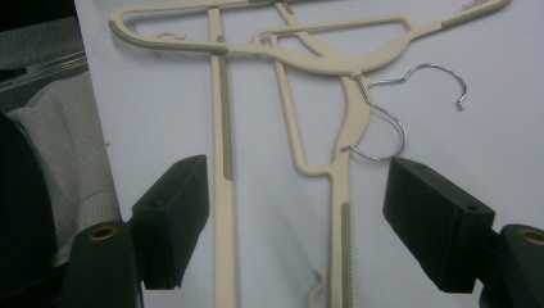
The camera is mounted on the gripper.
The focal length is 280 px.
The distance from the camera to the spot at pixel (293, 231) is 6.8 inches.
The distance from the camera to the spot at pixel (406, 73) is 9.4 inches.
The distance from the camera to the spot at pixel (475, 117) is 8.5 inches.
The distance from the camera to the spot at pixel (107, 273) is 2.1 inches.
